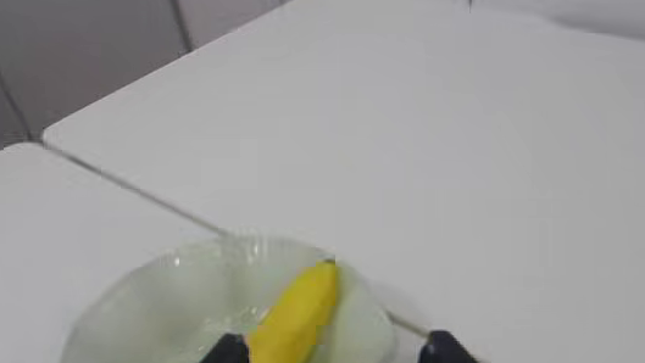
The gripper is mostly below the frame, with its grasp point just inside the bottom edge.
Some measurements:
Give the lateral move that would center the gripper on the banana at x=282, y=344. [mm] Count right as positive. -> -29
Along the approach vector, what's the offset from the TCP to the banana at x=282, y=344, in mm? -> 235
